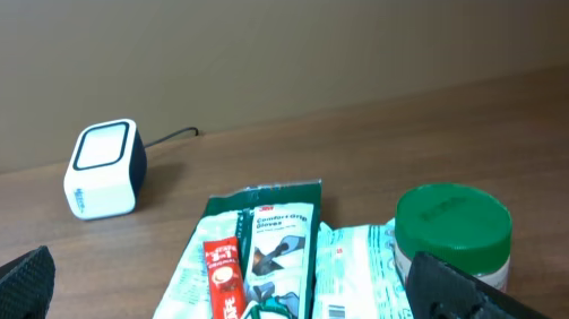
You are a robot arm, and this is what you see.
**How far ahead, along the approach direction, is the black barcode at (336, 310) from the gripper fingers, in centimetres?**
11.3

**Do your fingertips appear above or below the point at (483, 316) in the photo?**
above

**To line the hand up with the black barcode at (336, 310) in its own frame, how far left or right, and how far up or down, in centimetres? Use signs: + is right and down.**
[7.5, 15.1]

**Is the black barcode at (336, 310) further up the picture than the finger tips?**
no

